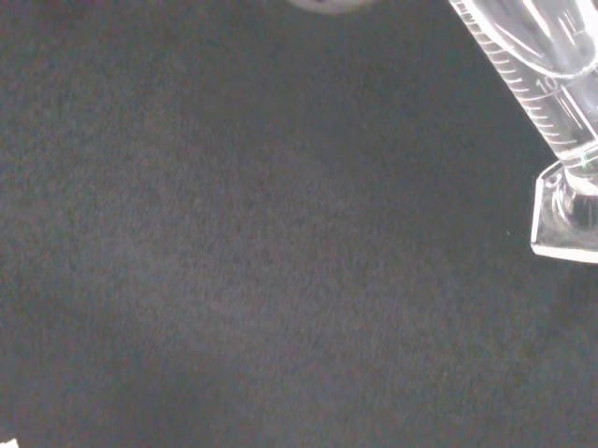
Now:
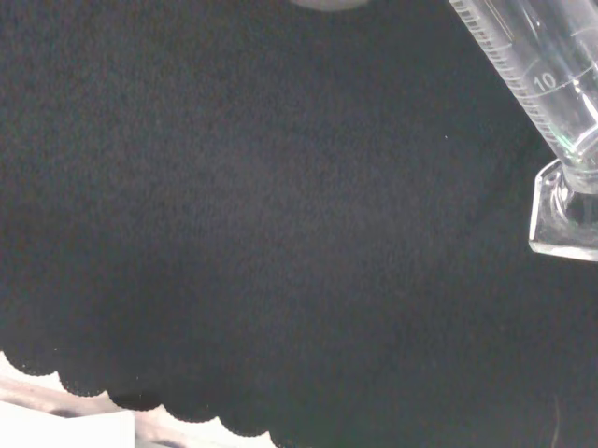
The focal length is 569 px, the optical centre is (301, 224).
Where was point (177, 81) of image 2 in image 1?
[220, 161]
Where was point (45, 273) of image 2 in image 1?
[68, 355]
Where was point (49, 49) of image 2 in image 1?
[101, 125]
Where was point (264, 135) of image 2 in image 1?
[305, 220]
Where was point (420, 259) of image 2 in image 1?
[480, 376]
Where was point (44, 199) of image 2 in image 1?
[78, 275]
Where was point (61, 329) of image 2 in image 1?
[77, 421]
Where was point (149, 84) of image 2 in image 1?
[192, 162]
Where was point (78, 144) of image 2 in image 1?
[117, 220]
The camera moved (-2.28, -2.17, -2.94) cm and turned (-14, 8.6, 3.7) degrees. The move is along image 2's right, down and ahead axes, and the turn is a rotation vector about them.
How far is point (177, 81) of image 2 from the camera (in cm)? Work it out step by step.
Match in image 1: (220, 161)
Lens distortion: small
With the camera's turn undone = (220, 161) rotated by (14, -8.6, -3.7) degrees = (113, 17)
Shift in x = 113 − 177 = -64 px
Pixels from centre = 113 − 301 = -188 px
Depth = (focal length × move right − pixels from centre × move ahead) ÷ shift = (569 × (-2.28) − (-188) × (-2.94)) ÷ (-64) = (-1297.32 − 552.72) ÷ (-64) = -1850.04 ÷ (-64) = 28.9 cm
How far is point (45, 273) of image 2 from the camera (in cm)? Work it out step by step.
Match in image 1: (68, 355)
Lens distortion: small
With the camera's turn undone = (68, 355) rotated by (14, -8.6, -3.7) degrees = (-25, 236)
Shift in x = -25 − 45 = -70 px
Pixels from centre = -25 − 301 = -326 px
Depth = (focal length × move right − pixels from centre × move ahead) ÷ shift = (569 × (-2.28) − (-326) × (-2.94)) ÷ (-70) = (-1297.32 − 958.44) ÷ (-70) = -2255.76 ÷ (-70) = 32.2 cm
